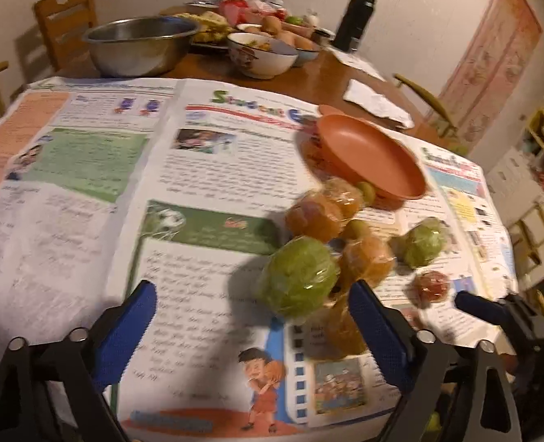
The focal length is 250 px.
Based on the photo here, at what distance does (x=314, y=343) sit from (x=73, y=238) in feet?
0.600

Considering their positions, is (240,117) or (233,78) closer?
(240,117)

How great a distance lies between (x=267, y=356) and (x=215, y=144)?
0.620 feet

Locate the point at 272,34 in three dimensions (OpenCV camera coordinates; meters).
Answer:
(0.009, -0.395, 0.427)

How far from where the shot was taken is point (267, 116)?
0.286m

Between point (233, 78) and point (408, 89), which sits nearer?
point (233, 78)

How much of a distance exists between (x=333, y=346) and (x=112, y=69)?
39.6 cm

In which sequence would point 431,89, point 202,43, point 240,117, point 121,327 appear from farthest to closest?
point 431,89
point 202,43
point 240,117
point 121,327

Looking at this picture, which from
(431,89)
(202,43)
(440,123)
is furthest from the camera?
(440,123)

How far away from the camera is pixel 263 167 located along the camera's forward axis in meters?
0.229

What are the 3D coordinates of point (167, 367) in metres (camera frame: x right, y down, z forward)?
(-0.058, 0.084, 0.116)

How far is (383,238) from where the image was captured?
0.747 feet

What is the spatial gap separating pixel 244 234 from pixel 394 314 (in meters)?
0.125

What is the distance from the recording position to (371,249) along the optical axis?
0.159m

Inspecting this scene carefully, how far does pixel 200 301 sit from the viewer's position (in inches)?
5.76

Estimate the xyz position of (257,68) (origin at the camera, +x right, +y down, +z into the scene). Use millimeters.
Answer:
(-18, -230, 331)

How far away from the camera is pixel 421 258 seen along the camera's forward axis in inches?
7.78

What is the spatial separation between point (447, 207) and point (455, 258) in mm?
98

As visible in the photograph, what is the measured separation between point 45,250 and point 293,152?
0.244 m

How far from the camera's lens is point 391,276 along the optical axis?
20.5 cm

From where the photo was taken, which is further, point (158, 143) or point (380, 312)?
point (158, 143)

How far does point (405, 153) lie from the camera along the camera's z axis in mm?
305

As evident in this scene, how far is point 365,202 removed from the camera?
0.738 feet
